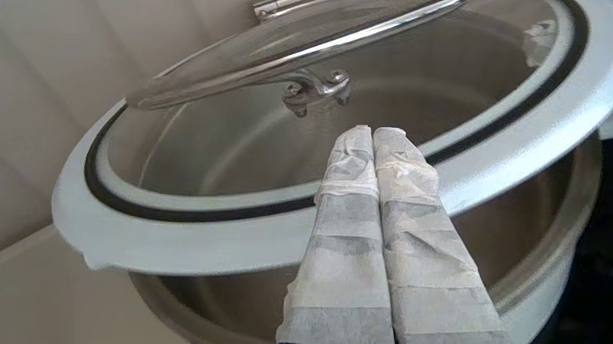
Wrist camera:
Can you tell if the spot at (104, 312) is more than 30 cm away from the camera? yep
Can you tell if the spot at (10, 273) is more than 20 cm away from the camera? yep
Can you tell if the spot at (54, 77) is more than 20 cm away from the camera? yep
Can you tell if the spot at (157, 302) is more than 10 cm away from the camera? yep
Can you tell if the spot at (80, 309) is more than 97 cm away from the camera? nope
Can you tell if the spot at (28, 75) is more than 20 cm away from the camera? yep
